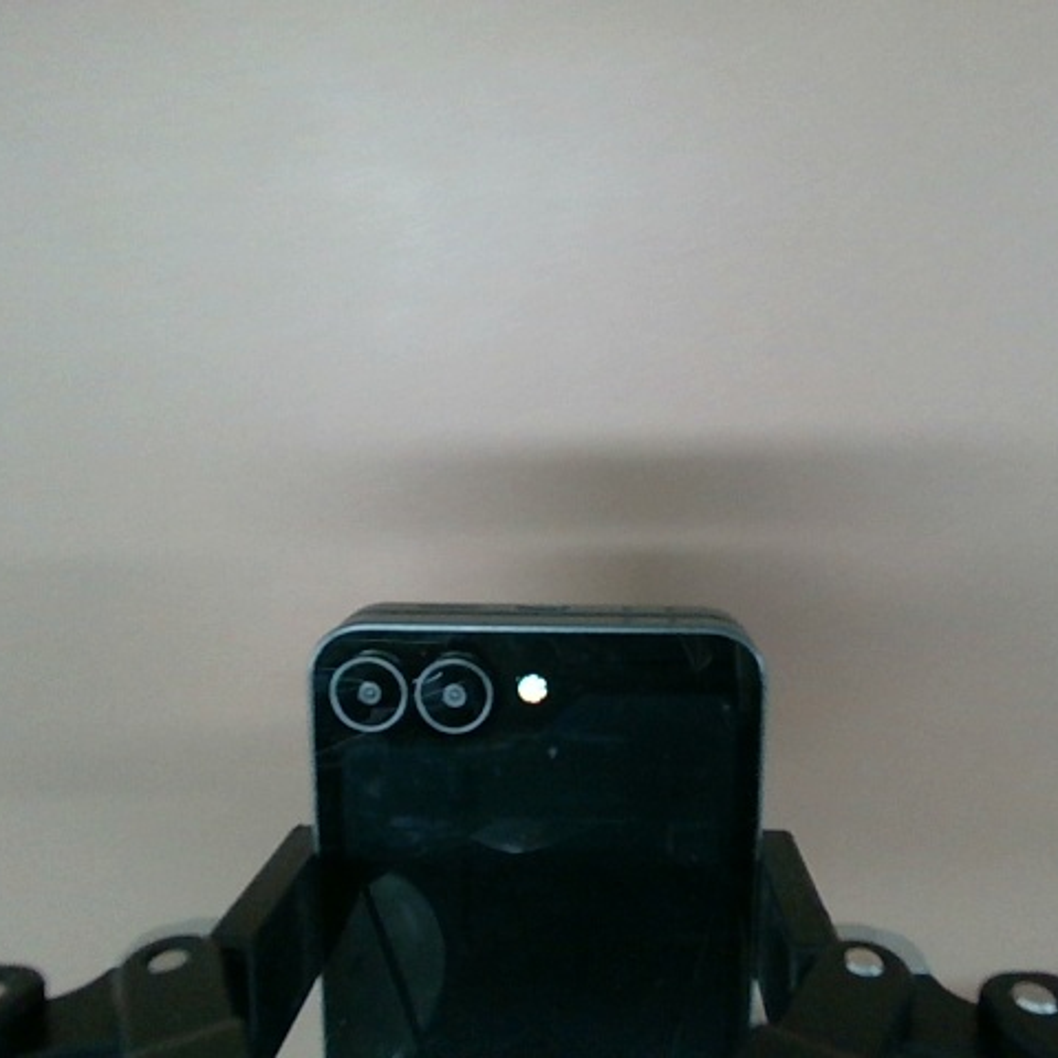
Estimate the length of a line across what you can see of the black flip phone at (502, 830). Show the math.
Actual size ≈ 7.3 cm
Endpoints: (318, 830), (759, 830)
Apparent size = 759 - 318 = 441 px
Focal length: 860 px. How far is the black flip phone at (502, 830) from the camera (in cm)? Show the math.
Distance = focal length × actual size / apparent size = 860 × 7.3 / 441 = 14.2 cm
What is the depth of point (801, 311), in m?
0.293
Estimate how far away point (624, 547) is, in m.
0.310
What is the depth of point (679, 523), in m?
0.309
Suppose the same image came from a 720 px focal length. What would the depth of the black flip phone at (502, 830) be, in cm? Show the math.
Distance = focal length × actual size / apparent size = 720 × 7.3 / 441 = 11.9 cm
